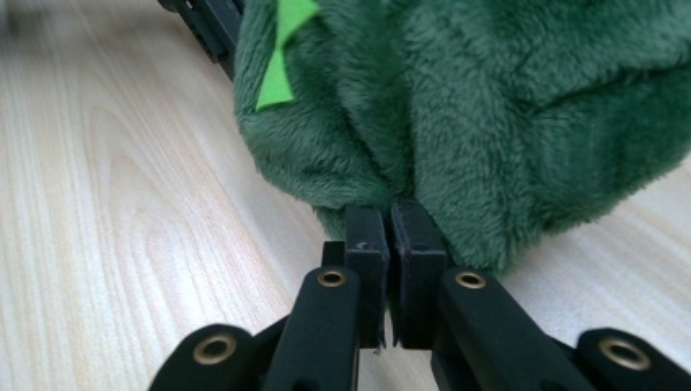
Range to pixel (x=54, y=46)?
Approx. 23.1 cm

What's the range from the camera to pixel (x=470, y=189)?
Approx. 8.3 cm

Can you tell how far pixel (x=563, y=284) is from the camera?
Approx. 11.7 cm

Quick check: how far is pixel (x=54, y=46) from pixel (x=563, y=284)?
Approx. 31.4 cm

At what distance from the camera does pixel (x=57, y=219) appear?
Approx. 16.1 cm

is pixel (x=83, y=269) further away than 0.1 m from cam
Yep

